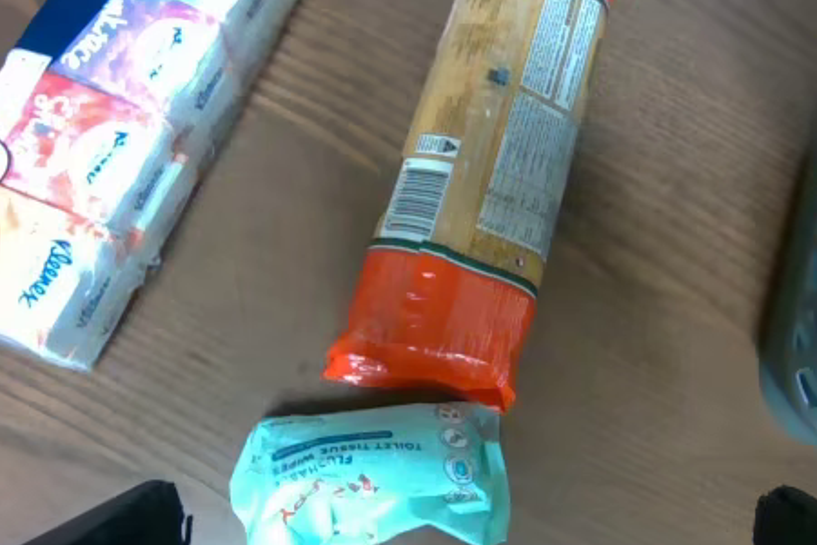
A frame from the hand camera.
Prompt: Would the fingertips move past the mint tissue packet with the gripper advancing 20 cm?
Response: yep

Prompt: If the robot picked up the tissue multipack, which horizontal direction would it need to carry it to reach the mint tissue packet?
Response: right

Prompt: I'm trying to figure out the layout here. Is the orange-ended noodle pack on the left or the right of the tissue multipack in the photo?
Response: right

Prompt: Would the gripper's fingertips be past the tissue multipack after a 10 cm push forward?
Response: nope

